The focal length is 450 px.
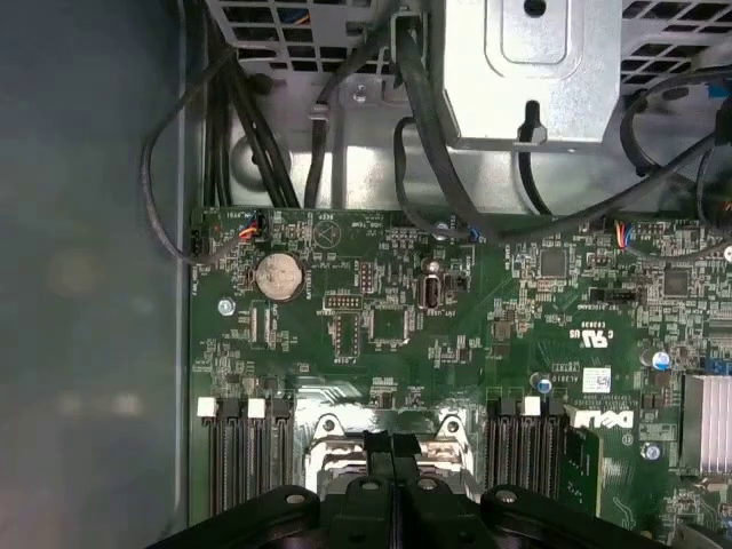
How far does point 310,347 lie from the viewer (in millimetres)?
204

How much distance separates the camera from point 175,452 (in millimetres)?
195

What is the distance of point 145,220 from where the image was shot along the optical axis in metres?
0.163

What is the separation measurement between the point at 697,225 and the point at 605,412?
0.097 metres

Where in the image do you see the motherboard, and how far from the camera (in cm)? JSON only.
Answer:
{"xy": [378, 332], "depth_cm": 20.5}

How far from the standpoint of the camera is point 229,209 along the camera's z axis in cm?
20.2

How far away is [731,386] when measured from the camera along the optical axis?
0.648 feet

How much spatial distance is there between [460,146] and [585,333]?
0.124m

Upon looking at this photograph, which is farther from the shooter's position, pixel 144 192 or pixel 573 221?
pixel 573 221

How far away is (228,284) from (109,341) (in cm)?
6.7

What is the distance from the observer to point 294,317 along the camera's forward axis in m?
0.203

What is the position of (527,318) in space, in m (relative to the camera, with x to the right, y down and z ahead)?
(0.074, 0.018, 0.207)

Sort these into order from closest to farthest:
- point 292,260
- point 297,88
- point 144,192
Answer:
point 144,192, point 292,260, point 297,88

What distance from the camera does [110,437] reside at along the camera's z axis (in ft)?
0.465

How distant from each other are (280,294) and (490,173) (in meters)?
0.114

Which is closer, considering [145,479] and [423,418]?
[145,479]

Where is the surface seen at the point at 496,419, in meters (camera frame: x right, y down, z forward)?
(0.059, 0.062, 0.201)

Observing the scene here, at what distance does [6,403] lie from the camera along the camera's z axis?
0.320 ft
